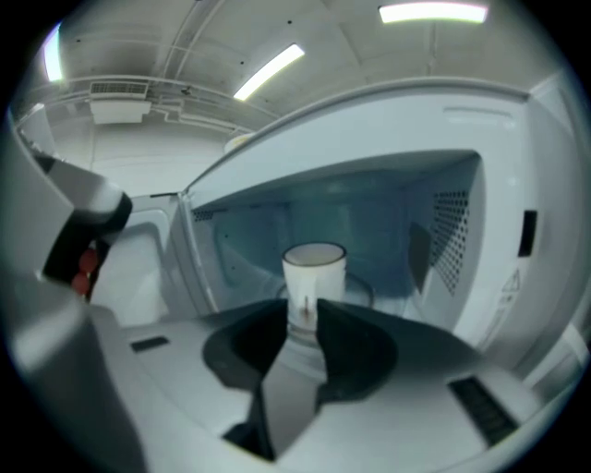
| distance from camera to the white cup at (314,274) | 14 centimeters. |
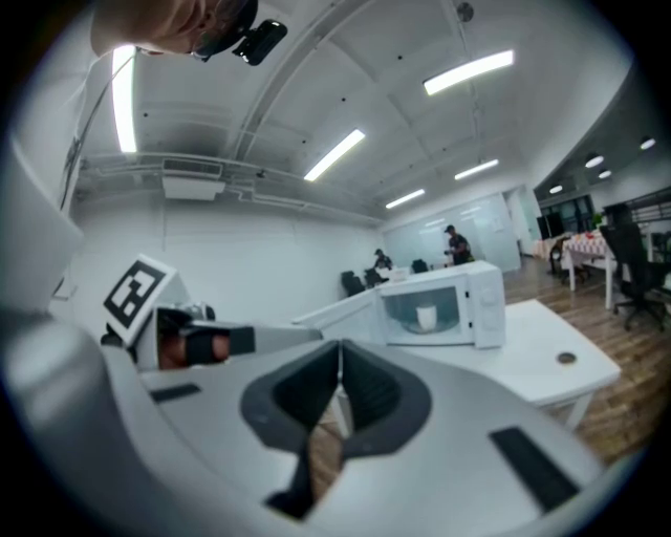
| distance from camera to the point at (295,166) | 328 centimeters. |
